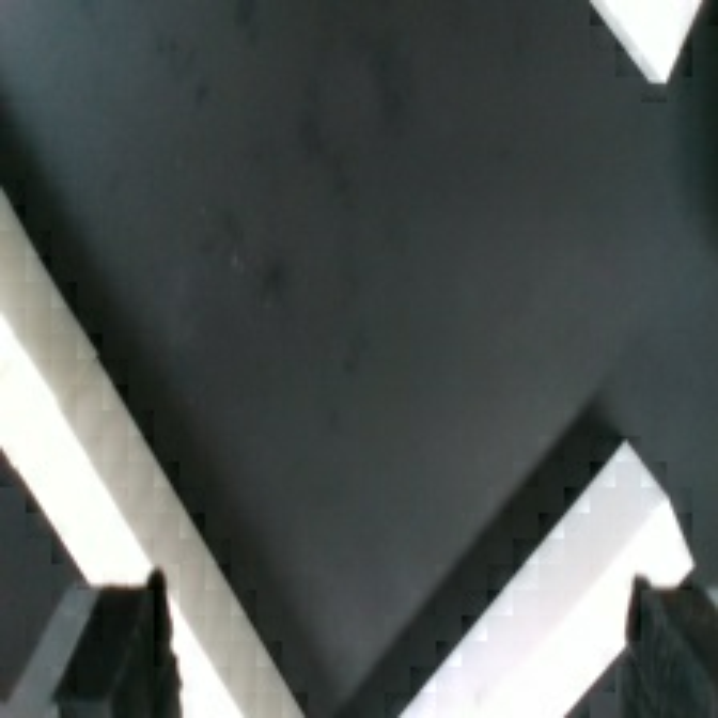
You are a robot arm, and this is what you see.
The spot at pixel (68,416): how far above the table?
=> 0.029 m
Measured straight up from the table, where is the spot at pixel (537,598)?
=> 0.017 m
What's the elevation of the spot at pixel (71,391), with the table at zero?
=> 0.022 m
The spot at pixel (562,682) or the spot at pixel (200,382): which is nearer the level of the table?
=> the spot at pixel (200,382)
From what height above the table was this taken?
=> 0.192 m
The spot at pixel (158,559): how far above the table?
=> 0.030 m
